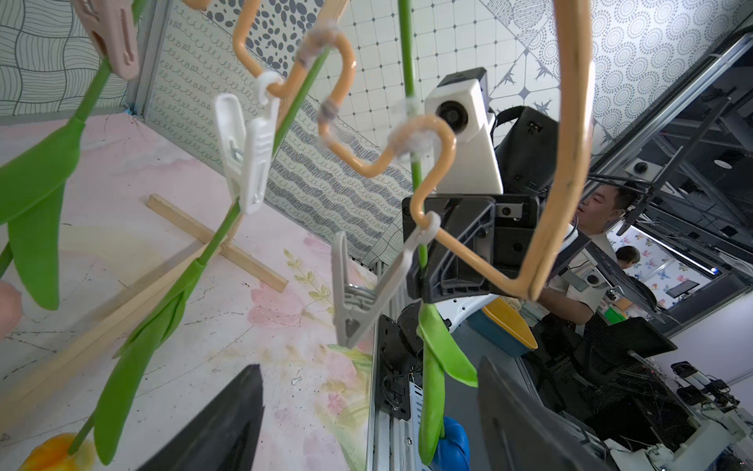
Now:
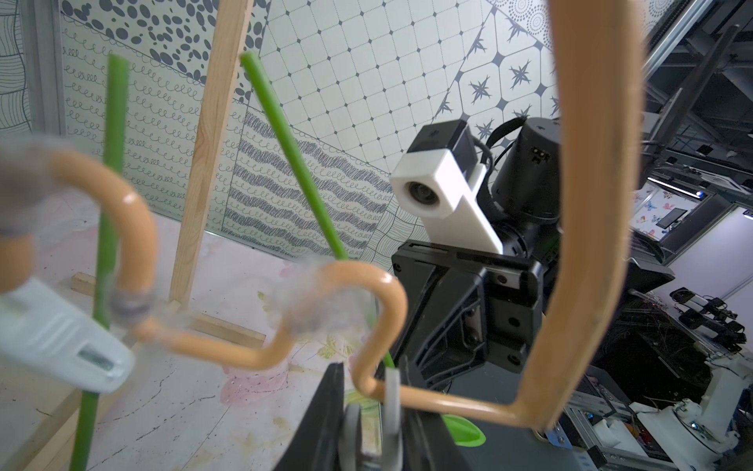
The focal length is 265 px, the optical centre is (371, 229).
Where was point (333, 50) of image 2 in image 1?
[385, 60]
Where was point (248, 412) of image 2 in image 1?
[267, 334]
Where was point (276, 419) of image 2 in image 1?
[288, 347]
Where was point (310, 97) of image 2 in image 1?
[358, 96]
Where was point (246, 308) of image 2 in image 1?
[274, 258]
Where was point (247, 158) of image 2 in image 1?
[295, 137]
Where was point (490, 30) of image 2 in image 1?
[520, 67]
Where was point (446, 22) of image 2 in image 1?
[483, 55]
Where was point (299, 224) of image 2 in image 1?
[326, 204]
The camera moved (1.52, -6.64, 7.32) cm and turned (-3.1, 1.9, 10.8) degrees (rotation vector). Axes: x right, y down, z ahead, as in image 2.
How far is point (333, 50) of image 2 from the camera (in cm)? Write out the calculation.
In image 1: (385, 60)
Lens distortion: small, but non-square pixels can throw off triangulation
Depth by eye ≈ 49.1 cm
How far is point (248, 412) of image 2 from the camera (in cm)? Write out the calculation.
In image 1: (267, 334)
Lens distortion: small, but non-square pixels can throw off triangulation
Depth by eye ≈ 35.8 cm
